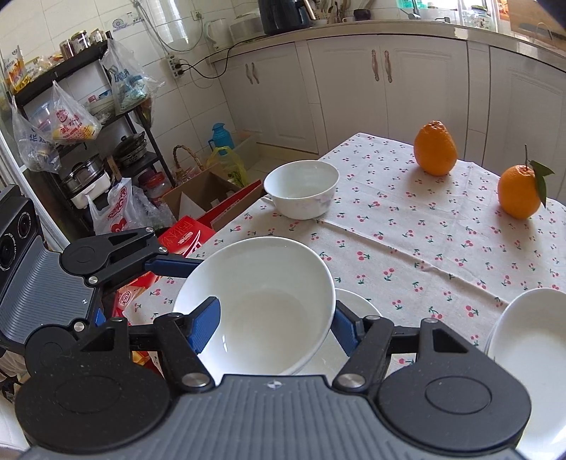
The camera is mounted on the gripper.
- What's the smaller bowl's width (centimeters)? Use a full sentence.
- The physical width of the smaller bowl comes out to 10.0 cm.
- For this image, determine the depth of the cherry-print cloth. I need it in centimeters. Use a full sentence.
- The camera sees the cherry-print cloth at a depth of 29.7 cm.
- How distant is the smaller bowl seen at (301, 188) from the cherry-print cloth seen at (425, 248) (centimeters)? Use a full sentence.
- The vector from the cherry-print cloth to the smaller bowl has a length of 21.3 cm.
